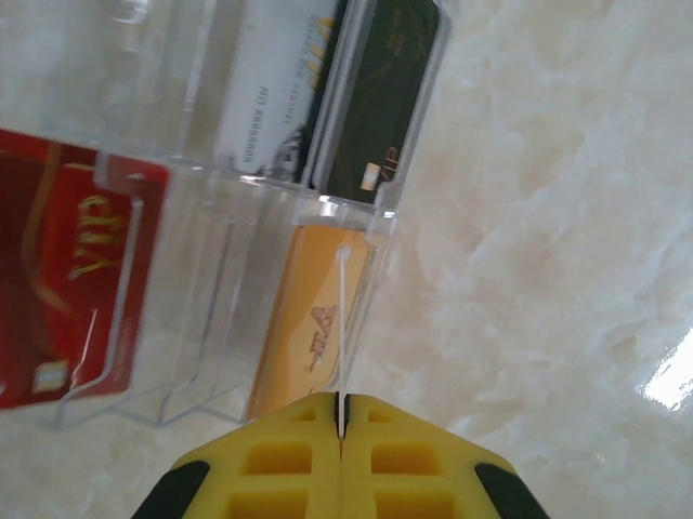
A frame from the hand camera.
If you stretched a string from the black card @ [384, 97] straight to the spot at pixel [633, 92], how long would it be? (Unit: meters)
Roughly 0.104 m
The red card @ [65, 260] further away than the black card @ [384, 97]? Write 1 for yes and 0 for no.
0
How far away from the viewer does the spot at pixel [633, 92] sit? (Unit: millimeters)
Roughly 174 mm
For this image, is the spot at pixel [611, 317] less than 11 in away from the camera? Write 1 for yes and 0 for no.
1
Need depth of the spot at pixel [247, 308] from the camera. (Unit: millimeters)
Roughly 228 mm
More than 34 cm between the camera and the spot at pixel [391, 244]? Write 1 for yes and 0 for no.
0
